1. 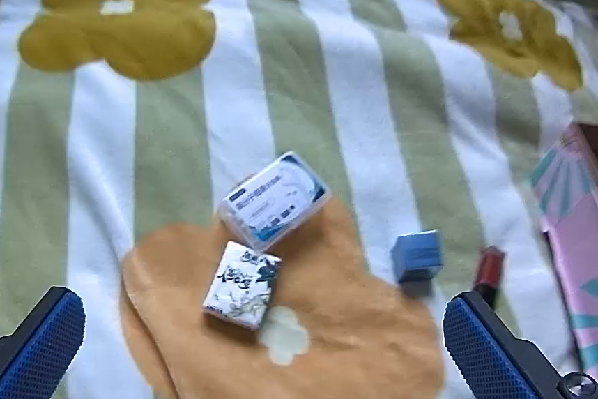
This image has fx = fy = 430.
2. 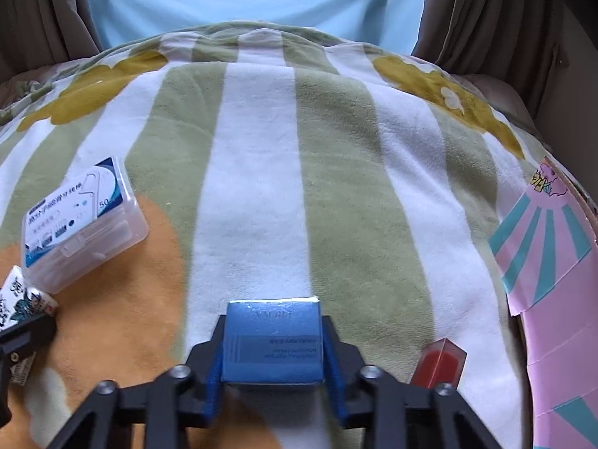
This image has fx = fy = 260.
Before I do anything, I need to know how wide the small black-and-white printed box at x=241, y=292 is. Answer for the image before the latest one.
~0.049 metres
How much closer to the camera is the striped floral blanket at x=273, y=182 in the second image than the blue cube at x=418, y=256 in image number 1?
0.196 metres
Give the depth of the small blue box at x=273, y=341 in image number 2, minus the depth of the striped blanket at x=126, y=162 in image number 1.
-0.301 metres
